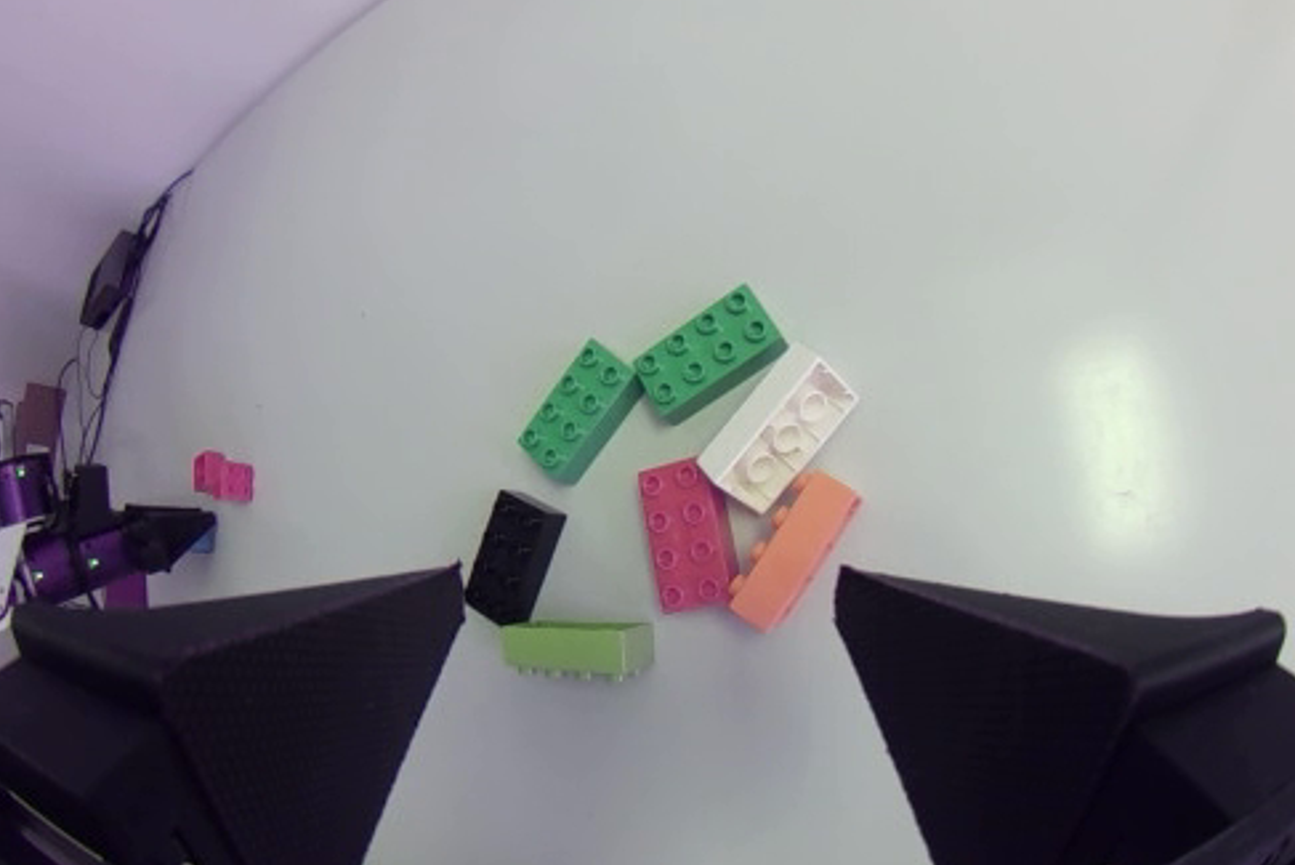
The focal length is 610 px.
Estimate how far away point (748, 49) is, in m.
0.303
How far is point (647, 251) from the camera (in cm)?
30.3
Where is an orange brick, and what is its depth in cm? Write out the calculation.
Position in the image: (767, 589)
Edges: (744, 619), (837, 479)
Apparent size = sqrt((837 - 744)**2 + (619 - 479)**2) = 168 px
True size ~ 6.2 cm
Distance = focal length * true size / apparent size = 610 * 6.2 / 168 = 22.5 cm
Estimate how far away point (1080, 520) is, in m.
0.199
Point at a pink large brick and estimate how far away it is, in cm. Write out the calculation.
Position in the image: (695, 565)
Edges: (677, 460), (701, 605)
Apparent size = sqrt((701 - 677)**2 + (605 - 460)**2) = 147 px
True size ~ 6.0 cm
Distance = focal length * true size / apparent size = 610 * 6.0 / 147 = 24.9 cm
